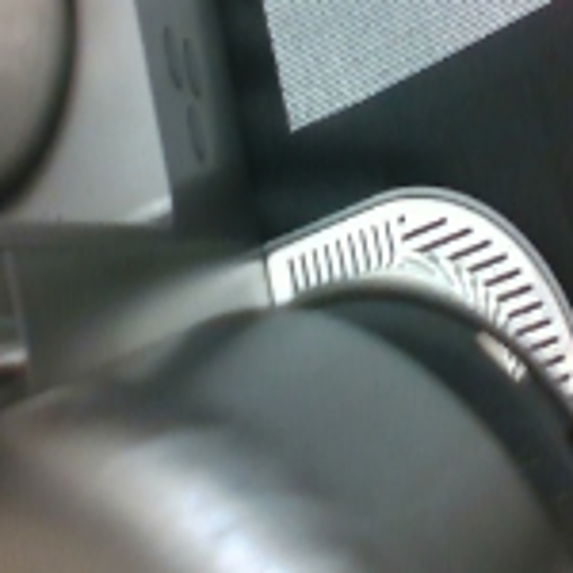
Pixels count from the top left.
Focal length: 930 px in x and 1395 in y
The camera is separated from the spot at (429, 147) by 17.0 in.
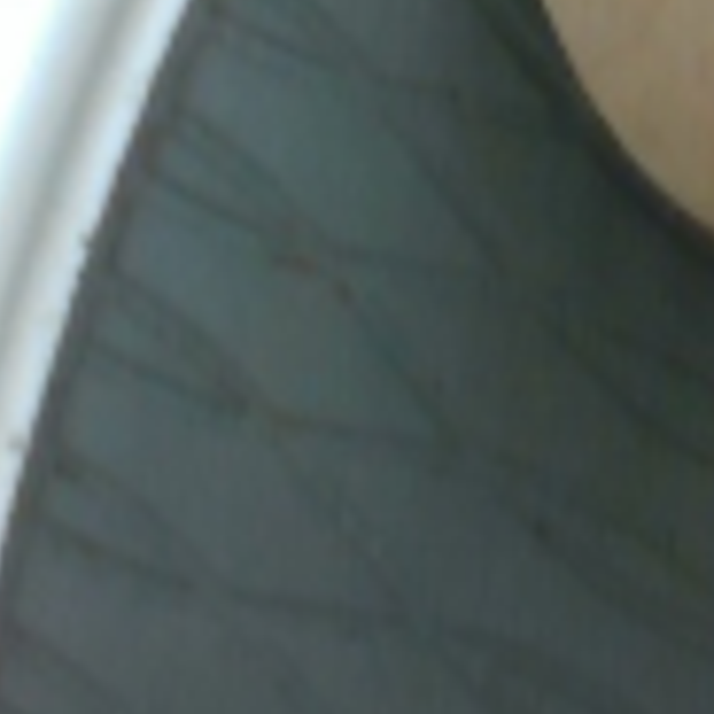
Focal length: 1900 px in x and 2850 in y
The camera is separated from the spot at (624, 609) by 6.1 in.
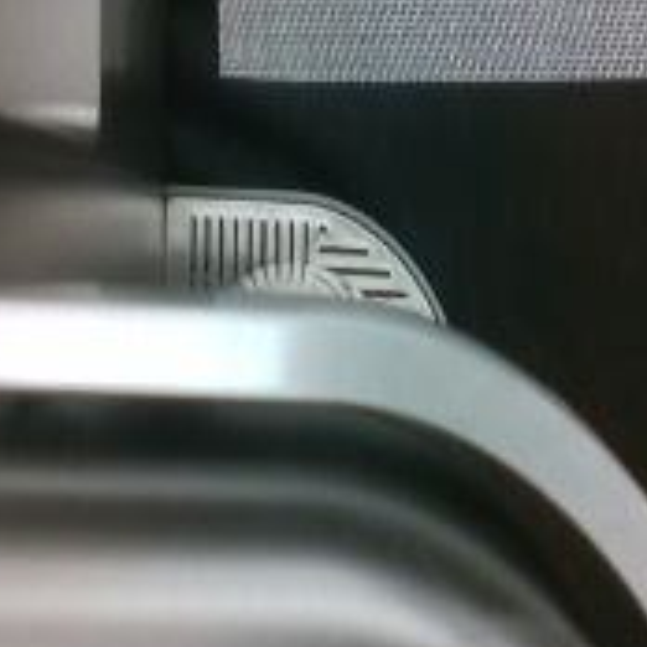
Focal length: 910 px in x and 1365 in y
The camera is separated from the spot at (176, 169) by 15.2 in.
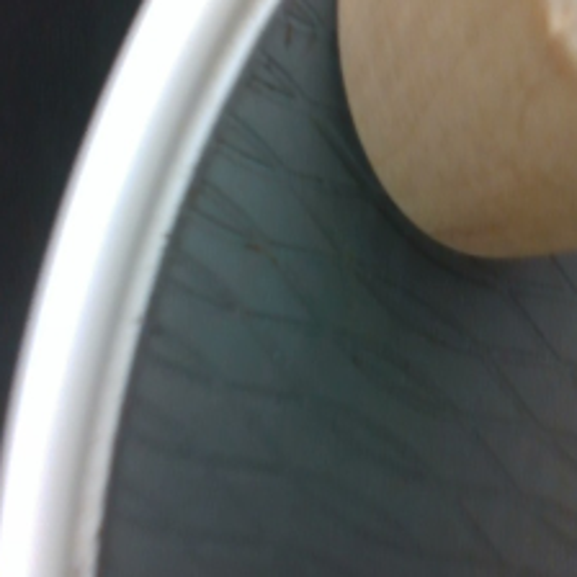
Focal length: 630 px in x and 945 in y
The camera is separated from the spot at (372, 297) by 4.9 in.
